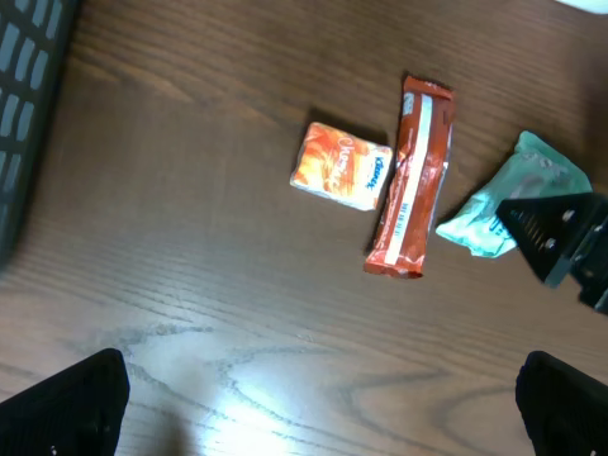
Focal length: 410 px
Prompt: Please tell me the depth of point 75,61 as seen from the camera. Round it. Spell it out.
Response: thirty-four centimetres

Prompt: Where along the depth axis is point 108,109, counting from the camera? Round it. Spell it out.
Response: thirty-four centimetres

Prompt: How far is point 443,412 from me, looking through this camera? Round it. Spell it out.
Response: thirty-nine centimetres

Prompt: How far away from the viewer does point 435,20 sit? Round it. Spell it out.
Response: thirty-six centimetres

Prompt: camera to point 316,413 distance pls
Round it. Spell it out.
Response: thirty-seven centimetres

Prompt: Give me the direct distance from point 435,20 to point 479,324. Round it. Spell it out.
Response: twenty-eight centimetres

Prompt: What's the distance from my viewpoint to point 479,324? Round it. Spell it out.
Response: thirty-eight centimetres

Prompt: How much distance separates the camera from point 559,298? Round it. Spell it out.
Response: thirty-nine centimetres

